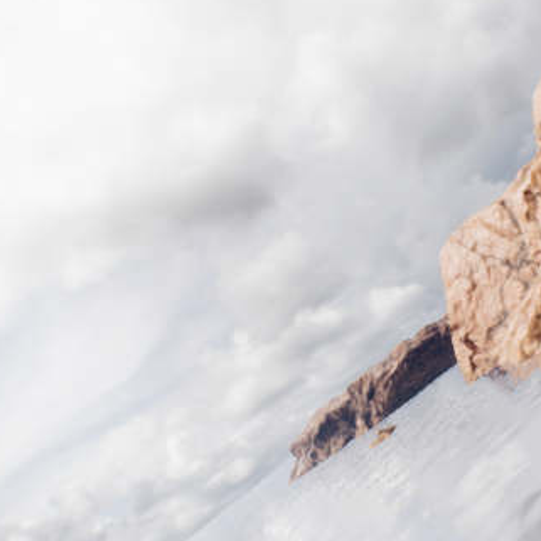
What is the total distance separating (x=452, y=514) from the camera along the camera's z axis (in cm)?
4327

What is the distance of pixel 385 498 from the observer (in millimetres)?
67384

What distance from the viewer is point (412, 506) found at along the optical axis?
54.5m

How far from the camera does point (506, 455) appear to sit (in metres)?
46.3

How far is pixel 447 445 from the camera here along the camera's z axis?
67.7 m

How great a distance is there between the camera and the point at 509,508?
1403 inches

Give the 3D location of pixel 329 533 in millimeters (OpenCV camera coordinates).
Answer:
(8694, 36411, 73090)

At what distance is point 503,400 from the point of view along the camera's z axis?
6742 cm

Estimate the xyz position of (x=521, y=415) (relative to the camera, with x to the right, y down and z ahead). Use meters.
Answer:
(27.60, 15.90, 54.37)

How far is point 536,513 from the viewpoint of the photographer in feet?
104

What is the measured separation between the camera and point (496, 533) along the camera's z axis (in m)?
33.7
